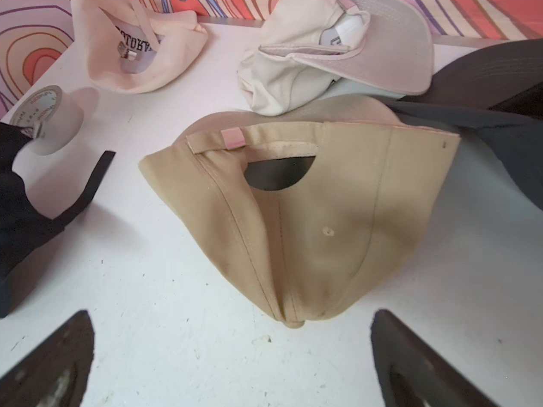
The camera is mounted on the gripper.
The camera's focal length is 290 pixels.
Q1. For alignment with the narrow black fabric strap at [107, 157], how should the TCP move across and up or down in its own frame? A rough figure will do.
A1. left 18 centimetres / down 9 centimetres

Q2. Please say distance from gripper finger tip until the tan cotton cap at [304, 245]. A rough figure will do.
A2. 15 centimetres

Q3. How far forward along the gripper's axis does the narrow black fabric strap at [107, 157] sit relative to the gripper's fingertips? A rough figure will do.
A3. 30 centimetres

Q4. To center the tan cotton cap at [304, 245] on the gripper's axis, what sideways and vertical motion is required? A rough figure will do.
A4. right 6 centimetres / down 8 centimetres

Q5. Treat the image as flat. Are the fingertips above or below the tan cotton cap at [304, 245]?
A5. below

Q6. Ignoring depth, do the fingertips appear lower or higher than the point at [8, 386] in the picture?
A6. higher

